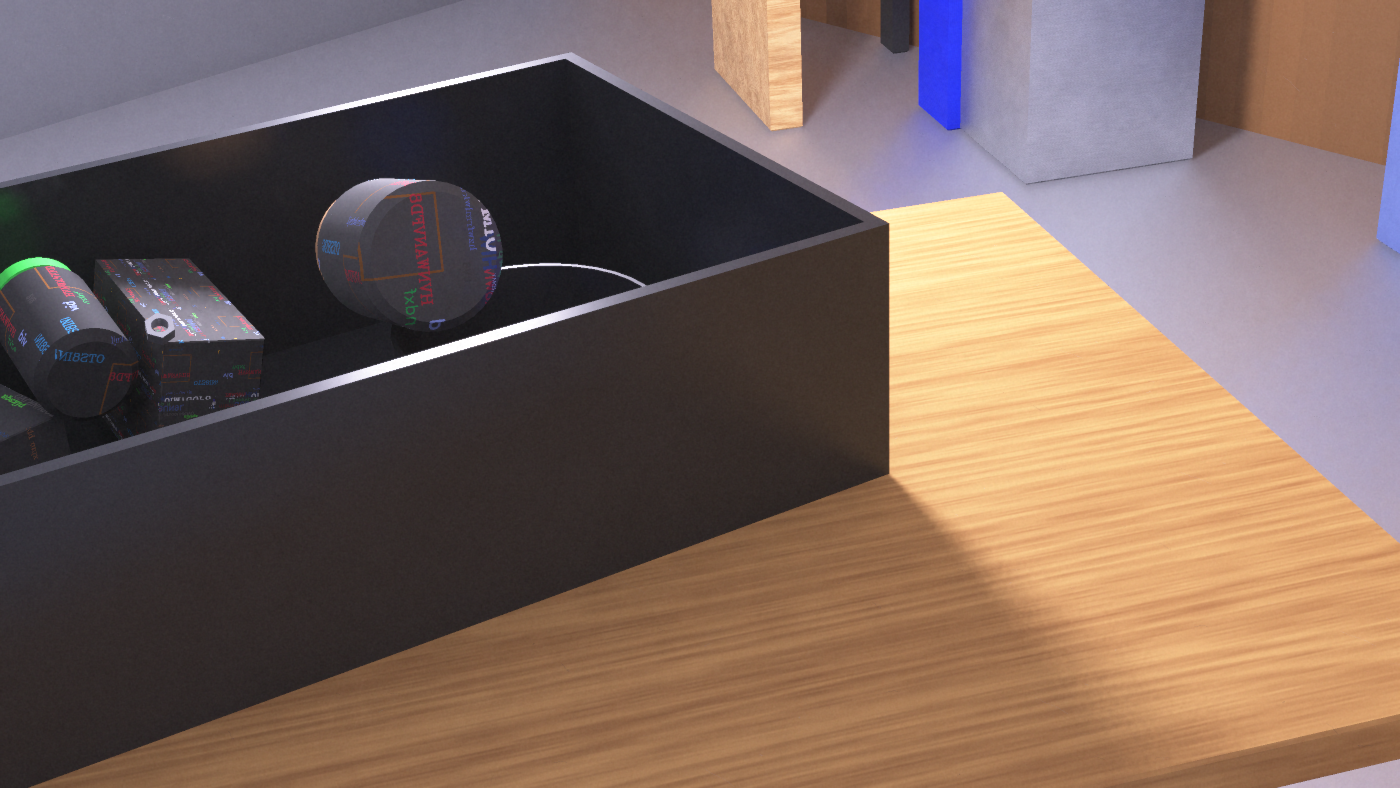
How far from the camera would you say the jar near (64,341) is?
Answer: ~113.8 cm
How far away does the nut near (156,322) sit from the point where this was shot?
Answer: ~116.9 cm
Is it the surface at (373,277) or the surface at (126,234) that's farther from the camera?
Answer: The surface at (126,234)
